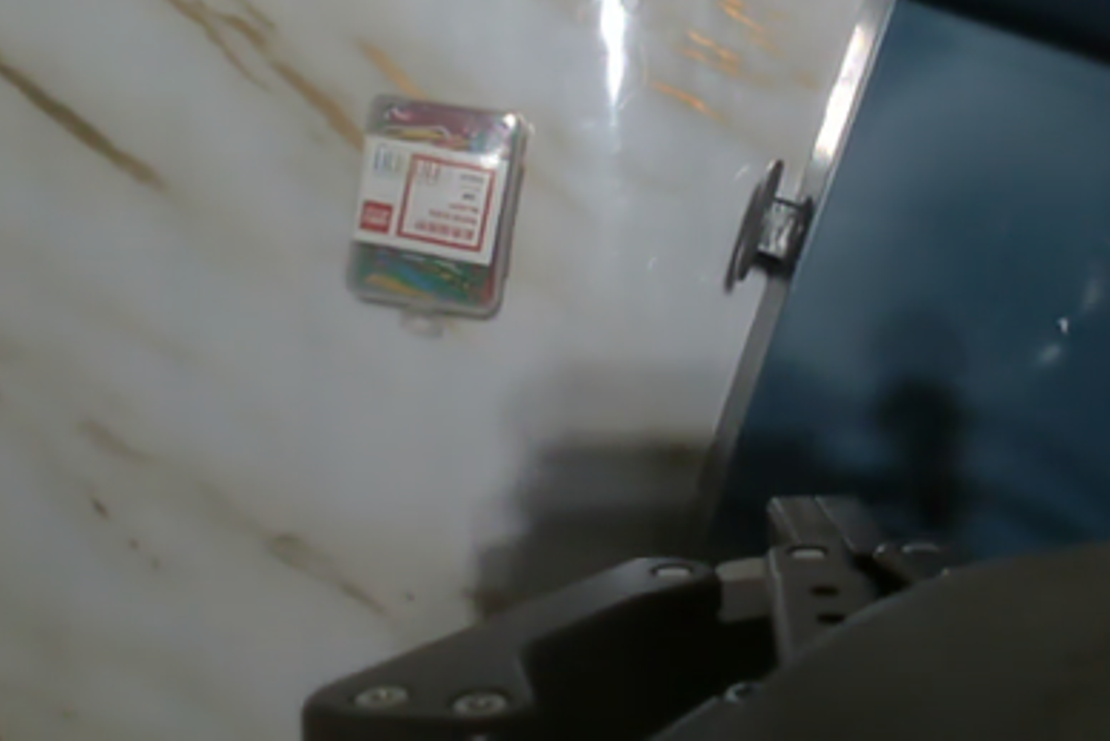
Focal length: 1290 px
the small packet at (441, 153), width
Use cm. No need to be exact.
5 centimeters

